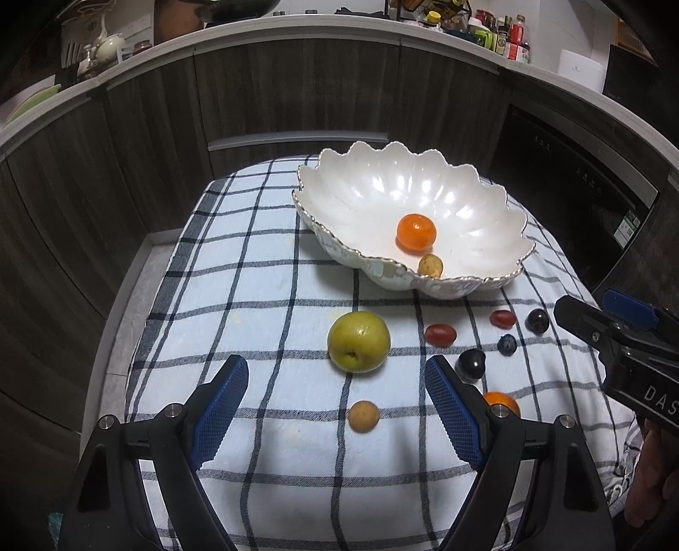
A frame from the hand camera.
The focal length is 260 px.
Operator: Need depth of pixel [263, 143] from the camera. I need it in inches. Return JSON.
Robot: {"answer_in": 27.7}
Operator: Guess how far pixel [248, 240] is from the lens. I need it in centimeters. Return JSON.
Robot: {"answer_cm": 29.3}
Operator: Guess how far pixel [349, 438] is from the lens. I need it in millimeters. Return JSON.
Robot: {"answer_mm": 167}
